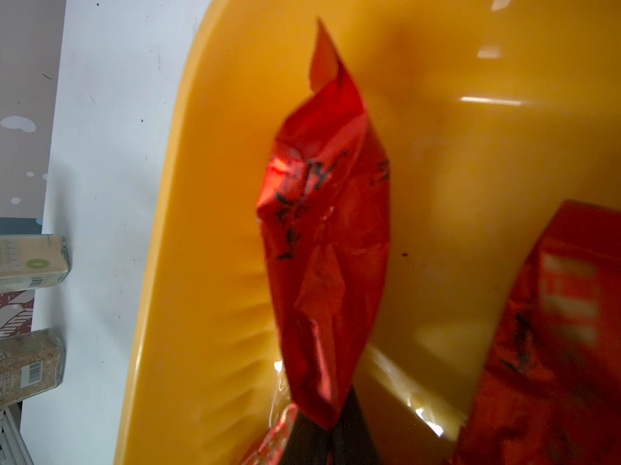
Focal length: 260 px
the point at 382,341 distance from viewpoint	106 mm
farther item, the point at 590,441 vs the point at 90,261	the point at 90,261
more distant: the point at 28,190 or the point at 452,217	the point at 28,190
the point at 611,189 distance to camera	67 mm
the point at 512,138 camera distance	78 mm
the point at 382,341–the point at 28,190 distance	472 mm
